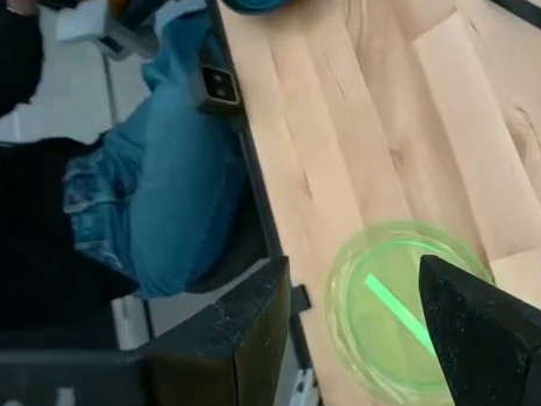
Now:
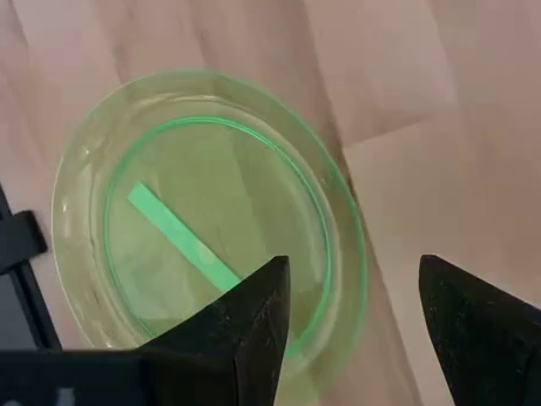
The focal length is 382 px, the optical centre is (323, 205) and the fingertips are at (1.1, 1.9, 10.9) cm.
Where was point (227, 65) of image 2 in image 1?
[423, 216]
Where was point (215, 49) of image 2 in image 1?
[417, 209]
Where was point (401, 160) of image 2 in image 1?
[523, 270]
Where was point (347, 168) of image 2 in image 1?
[492, 274]
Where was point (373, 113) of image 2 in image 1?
[506, 244]
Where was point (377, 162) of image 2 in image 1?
[509, 272]
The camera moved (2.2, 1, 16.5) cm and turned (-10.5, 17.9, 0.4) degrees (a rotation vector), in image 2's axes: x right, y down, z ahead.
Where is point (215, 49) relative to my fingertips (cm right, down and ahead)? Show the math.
In image 1: (417, 209)
Lens distortion: small
With the camera's turn undone = (417, 209) rotated by (10.5, -17.9, -0.4) degrees = (296, 138)
Disparity in y = 138 - 49 = 89 px
Pixels from centre = 138 - 205 = -67 px
Depth = (focal length · move down - pixels from centre · move ahead) / disparity = (382 · 1 - (-67) · 16.5) / 89 = (382 - (-1105.5)) / 89 = 1487.5 / 89 = 16.7 cm
Right of the camera = (x - centre x) · depth / focal length = (215 - 323) · 16.7 / 382 = -4.7 cm
Down from the camera = (y - centre y) · depth / focal length = (49 - 205) · 16.7 / 382 = -6.8 cm
From the fingertips = (right, down, depth) - fingertips = (-4.7, -6.8, 16.7) - (1.1, 1.9, 10.9) = (-5.8, -8.7, 5.8) cm
Would the fingertips close on that exact spot? no
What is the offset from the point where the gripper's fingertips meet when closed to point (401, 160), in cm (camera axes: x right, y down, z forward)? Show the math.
In image 1: (523, 270)
Lens distortion: small, but the shift is too small to rely on once the turn is undone
Estimated depth ≈ 14.6 cm
Right of the camera = (x - centre x) · depth / focal length = (401 - 323) · 14.6 / 382 = 3.0 cm
Down from the camera = (y - centre y) · depth / focal length = (160 - 205) · 14.6 / 382 = -1.7 cm
From the fingertips = (right, down, depth) - fingertips = (3.0, -1.7, 14.6) - (1.1, 1.9, 10.9) = (1.9, -3.6, 3.7) cm
Would the fingertips close on that exact spot? no
